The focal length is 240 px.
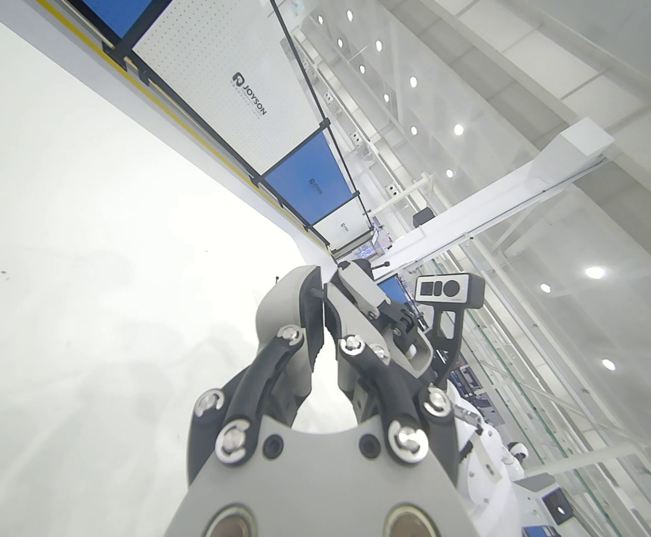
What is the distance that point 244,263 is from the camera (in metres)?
0.43

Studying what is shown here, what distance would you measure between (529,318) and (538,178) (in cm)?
284.0

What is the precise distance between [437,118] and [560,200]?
7.425 feet

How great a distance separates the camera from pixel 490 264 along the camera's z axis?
4.26 meters

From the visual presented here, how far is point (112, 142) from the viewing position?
0.28 meters

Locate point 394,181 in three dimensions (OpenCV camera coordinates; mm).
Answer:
(1630, -2179, 4954)

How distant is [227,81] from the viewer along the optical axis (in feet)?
5.16

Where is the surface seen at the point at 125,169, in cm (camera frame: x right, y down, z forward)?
(-24.4, -14.2, 28.5)

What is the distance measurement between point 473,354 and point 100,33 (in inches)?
257.16

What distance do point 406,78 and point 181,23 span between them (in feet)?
13.42

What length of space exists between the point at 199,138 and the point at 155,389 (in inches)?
81.56

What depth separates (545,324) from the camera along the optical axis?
3763 millimetres

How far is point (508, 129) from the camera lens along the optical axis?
277.8 centimetres

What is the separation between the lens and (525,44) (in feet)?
7.25

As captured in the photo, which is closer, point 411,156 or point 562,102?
point 562,102

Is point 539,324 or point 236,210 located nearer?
point 236,210

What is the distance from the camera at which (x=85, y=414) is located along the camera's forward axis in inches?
5.74

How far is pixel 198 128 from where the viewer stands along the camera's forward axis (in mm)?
1774

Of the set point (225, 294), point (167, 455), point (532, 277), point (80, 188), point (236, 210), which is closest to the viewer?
point (167, 455)

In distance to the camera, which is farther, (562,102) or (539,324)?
(539,324)

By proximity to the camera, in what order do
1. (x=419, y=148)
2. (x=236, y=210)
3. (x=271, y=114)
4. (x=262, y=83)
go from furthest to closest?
1. (x=419, y=148)
2. (x=271, y=114)
3. (x=262, y=83)
4. (x=236, y=210)

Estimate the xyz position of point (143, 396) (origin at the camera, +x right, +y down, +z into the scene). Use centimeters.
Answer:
(-14.1, 9.2, 18.2)

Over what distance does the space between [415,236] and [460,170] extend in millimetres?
1868
